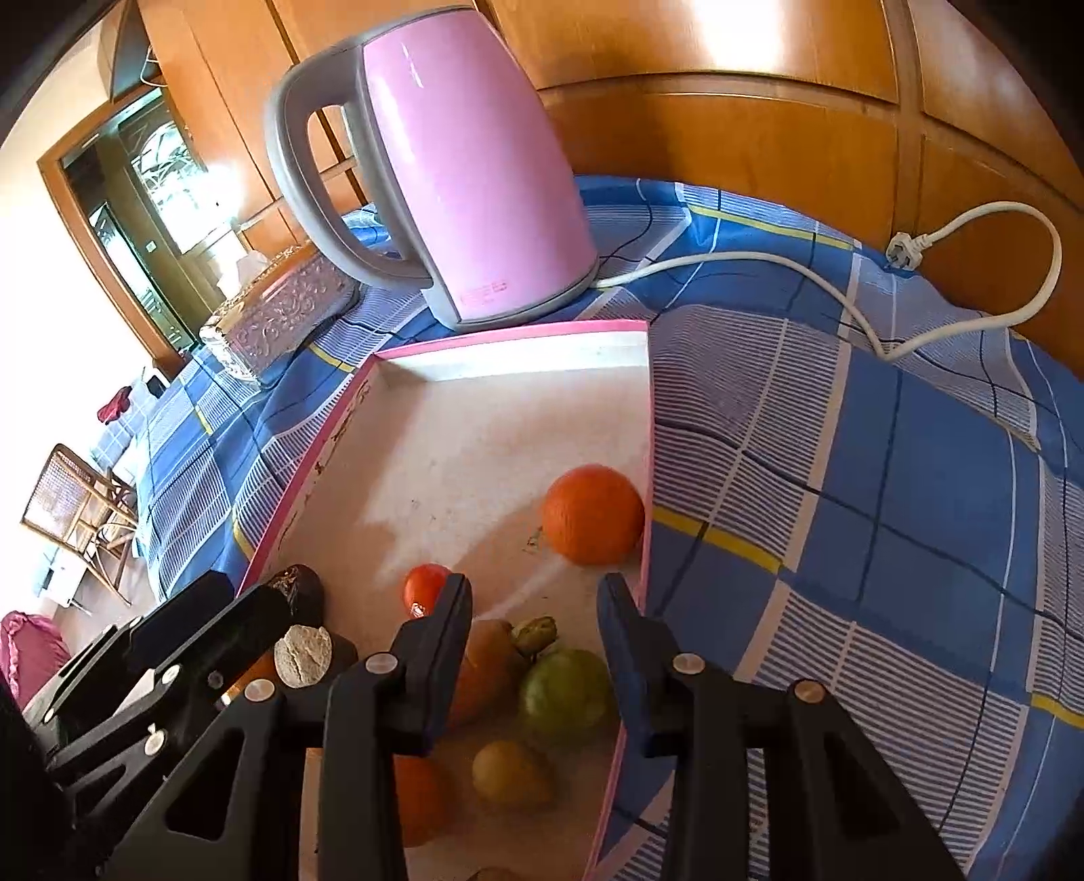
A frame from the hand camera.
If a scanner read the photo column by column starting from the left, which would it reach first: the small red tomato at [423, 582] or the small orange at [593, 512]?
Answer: the small red tomato
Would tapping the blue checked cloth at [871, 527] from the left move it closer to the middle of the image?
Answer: no
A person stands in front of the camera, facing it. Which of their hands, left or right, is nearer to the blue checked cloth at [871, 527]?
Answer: left
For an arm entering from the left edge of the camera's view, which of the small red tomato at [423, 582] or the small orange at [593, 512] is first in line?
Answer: the small red tomato
